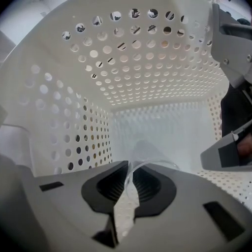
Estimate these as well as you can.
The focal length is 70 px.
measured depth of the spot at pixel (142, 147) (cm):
18.9
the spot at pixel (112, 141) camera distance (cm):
19.9
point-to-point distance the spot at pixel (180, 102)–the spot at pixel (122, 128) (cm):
18.1
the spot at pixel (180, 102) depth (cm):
17.8
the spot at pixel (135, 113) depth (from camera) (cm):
19.6
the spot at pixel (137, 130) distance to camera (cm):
19.3
